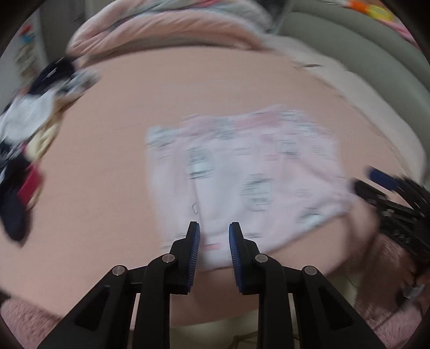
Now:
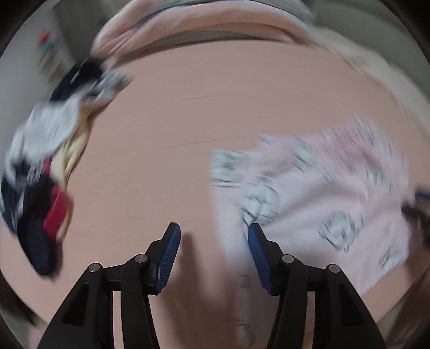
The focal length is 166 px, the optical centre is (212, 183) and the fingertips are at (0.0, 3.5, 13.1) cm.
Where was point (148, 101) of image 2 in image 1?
[112, 97]
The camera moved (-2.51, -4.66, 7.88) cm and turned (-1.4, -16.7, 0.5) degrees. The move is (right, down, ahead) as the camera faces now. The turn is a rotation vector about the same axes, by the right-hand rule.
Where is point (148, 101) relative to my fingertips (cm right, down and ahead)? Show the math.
In image 1: (112, 97)
Lens distortion: too large to triangulate
Estimated depth ~ 26.7 cm
Right of the camera ~ -12.1 cm
Down from the camera ~ -15.5 cm
From the fingertips = (right, down, depth) - fingertips = (-12.1, -15.5, 26.7) - (0.0, 3.5, 13.1) = (-12.1, -19.0, 13.6) cm
Would closing now pinch that exact spot? no
